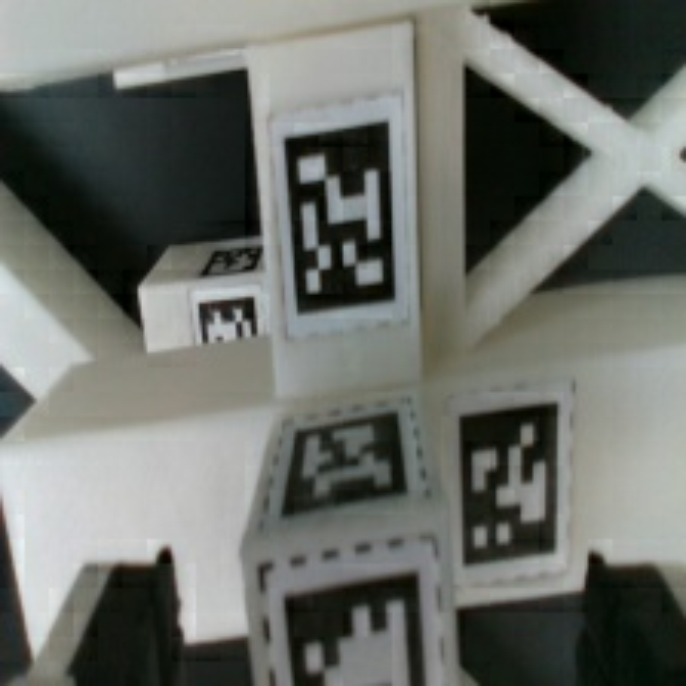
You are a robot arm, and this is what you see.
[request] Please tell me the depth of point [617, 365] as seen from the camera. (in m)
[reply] 0.100 meters
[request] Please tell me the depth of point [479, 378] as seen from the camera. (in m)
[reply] 0.101 meters
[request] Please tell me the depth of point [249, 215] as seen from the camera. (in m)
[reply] 0.195 meters
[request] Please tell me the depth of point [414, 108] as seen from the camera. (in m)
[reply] 0.099 meters
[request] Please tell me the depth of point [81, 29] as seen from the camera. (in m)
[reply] 0.088 meters
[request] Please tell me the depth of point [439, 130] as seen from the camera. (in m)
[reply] 0.100 meters
